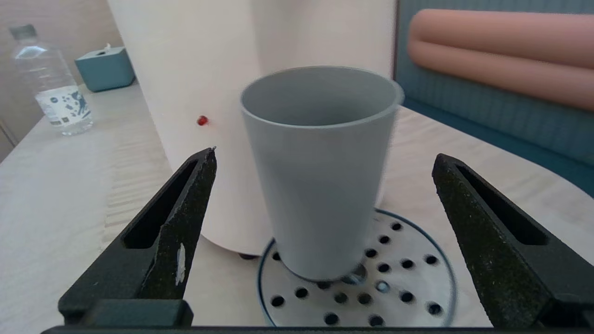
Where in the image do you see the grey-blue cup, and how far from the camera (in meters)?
(319, 176), 0.134 meters

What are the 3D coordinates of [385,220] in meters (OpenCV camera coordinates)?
(0.068, 0.036, 0.225)

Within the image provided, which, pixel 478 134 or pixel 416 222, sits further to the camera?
pixel 478 134

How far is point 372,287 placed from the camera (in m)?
0.184

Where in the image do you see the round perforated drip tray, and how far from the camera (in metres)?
(409, 278), 0.183 metres

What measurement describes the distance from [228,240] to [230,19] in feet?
0.543

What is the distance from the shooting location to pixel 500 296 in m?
0.080

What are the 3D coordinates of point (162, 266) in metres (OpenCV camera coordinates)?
(-0.034, 0.025, 0.079)

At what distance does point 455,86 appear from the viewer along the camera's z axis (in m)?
1.151

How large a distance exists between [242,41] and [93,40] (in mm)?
1067

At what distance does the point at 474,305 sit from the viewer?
226 mm

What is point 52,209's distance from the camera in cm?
36.9

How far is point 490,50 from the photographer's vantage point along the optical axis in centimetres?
95.7

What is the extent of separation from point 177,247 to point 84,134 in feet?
1.991

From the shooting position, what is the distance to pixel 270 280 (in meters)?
0.196

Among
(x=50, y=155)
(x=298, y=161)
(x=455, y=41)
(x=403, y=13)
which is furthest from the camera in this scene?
(x=403, y=13)

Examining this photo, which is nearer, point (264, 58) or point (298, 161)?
point (298, 161)

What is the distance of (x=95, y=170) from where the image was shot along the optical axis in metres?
0.443

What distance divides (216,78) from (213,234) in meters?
0.135

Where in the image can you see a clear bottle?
[51, 93]
